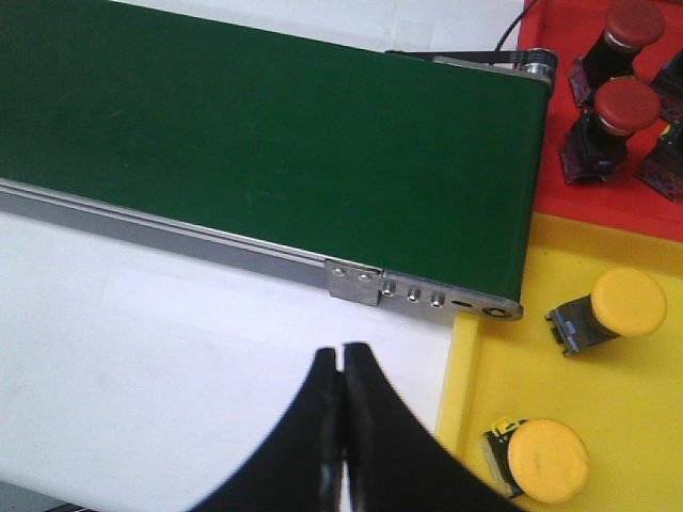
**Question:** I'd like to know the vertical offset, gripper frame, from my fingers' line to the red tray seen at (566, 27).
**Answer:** 8.5 cm up

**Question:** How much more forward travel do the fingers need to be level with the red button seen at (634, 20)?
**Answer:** 28.0 cm

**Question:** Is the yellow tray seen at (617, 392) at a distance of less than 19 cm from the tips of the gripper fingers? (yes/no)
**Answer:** no

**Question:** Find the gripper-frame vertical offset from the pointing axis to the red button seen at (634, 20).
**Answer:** 8.6 cm up

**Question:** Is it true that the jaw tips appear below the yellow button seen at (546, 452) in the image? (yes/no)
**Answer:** no

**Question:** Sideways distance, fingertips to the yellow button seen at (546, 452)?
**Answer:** 9.6 cm right

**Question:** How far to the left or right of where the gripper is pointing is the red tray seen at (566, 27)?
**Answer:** 18.5 cm right

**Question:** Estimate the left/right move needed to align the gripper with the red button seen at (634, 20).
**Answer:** 18.9 cm right

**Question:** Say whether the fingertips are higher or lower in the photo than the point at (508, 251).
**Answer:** lower

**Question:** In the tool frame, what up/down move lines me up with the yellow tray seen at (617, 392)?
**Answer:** 13.4 cm down

